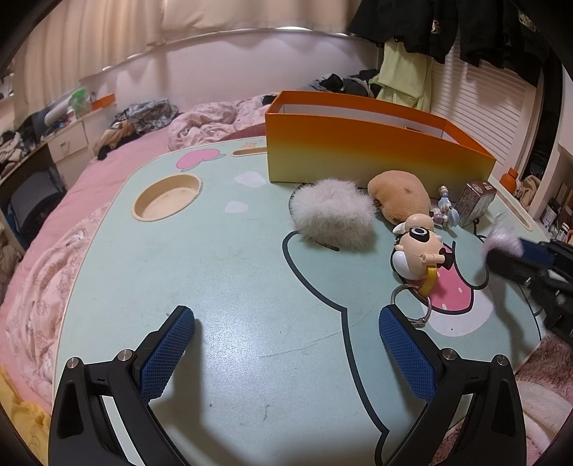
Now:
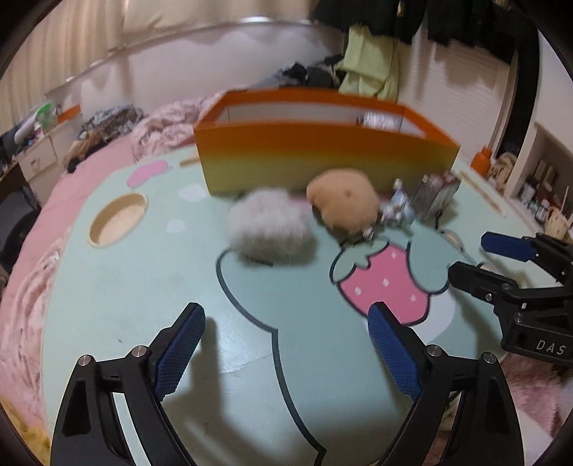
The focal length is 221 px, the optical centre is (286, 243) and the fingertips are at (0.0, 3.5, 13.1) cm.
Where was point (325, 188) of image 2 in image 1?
[387, 183]
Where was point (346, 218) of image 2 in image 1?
[406, 212]
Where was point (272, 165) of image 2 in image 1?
[336, 159]
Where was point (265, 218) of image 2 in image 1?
[336, 203]
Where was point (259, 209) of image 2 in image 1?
[328, 195]
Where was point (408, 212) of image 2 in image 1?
[454, 214]
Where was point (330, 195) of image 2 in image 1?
[392, 190]
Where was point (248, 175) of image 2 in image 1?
[310, 166]
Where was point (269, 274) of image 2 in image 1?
[336, 257]
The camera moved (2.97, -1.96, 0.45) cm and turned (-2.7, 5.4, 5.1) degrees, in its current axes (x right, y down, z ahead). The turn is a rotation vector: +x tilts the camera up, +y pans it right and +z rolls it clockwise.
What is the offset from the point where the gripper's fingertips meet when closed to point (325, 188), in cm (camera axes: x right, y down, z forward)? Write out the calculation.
Same point in image 1: (387, 183)
Lens distortion: too large to triangulate
Depth ≈ 14.8 cm
Right of the camera = (x - centre x) * depth / focal length = (325 - 286) * 14.8 / 221 = 2.6 cm
Down from the camera = (y - centre y) * depth / focal length = (188 - 243) * 14.8 / 221 = -3.7 cm
From the fingertips = (right, down, depth) - fingertips = (2.6, -3.7, 14.8) - (0.0, 3.5, 13.1) = (2.6, -7.2, 1.7) cm
Is that point where the fingertips would close? no
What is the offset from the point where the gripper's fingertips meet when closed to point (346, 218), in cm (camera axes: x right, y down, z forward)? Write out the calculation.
Same point in image 1: (406, 212)
Lens distortion: too large to triangulate
Depth ≈ 13.9 cm
Right of the camera = (x - centre x) * depth / focal length = (346 - 286) * 13.9 / 221 = 3.8 cm
Down from the camera = (y - centre y) * depth / focal length = (218 - 243) * 13.9 / 221 = -1.6 cm
From the fingertips = (right, down, depth) - fingertips = (3.8, -1.6, 13.9) - (0.0, 3.5, 13.1) = (3.8, -5.1, 0.8) cm
Is that point where the fingertips would close? no
